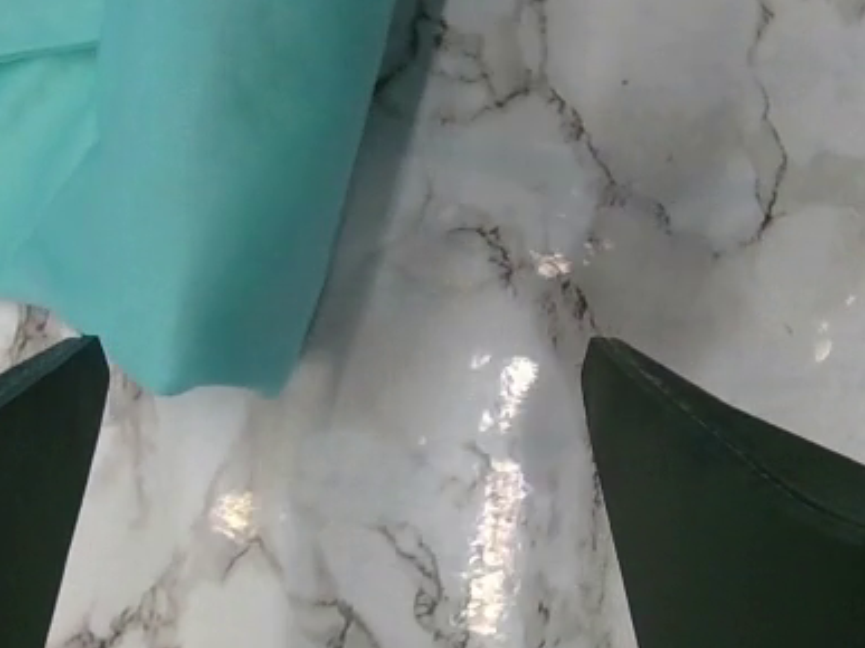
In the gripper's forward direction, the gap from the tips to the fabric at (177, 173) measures 4 cm.
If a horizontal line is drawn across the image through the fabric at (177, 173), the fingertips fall below it.
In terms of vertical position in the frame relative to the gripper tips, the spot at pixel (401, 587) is further down.
